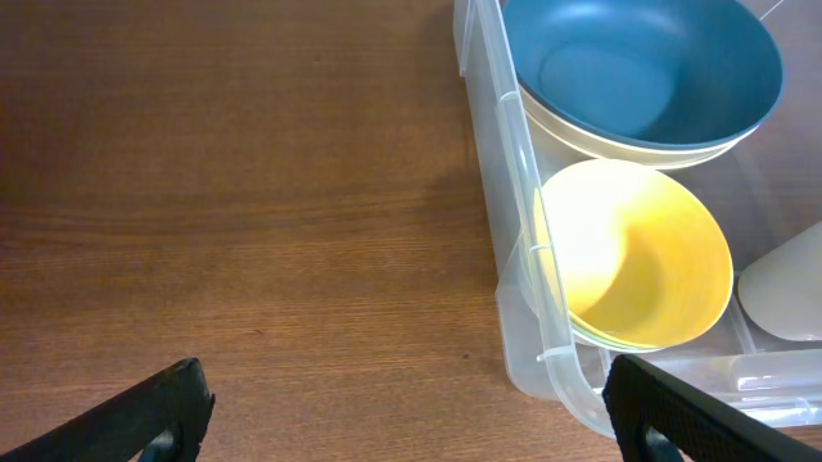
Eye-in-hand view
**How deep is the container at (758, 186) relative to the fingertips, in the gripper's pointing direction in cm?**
26.2 cm.

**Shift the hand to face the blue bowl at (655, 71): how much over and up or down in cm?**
21.3 cm to the right, 4.0 cm up.

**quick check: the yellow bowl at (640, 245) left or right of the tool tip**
Right.

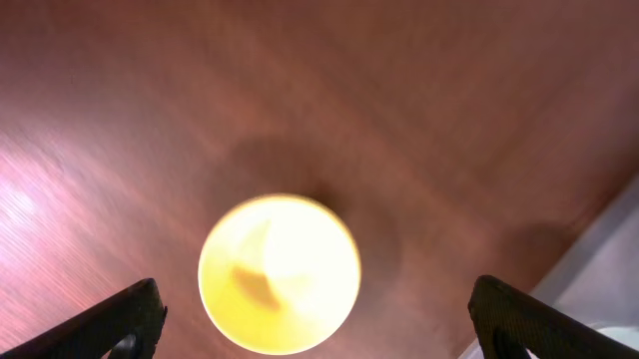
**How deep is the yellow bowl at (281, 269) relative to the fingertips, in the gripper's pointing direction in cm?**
15.5 cm.

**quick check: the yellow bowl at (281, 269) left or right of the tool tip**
Left.

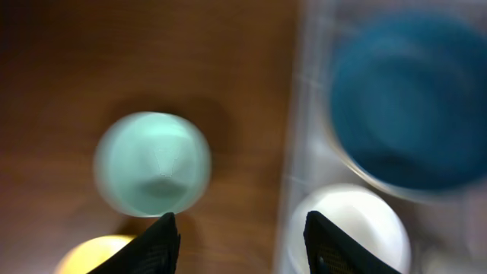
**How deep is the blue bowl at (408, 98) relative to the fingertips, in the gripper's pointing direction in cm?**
22.2 cm.

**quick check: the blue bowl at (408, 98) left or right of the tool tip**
Right.

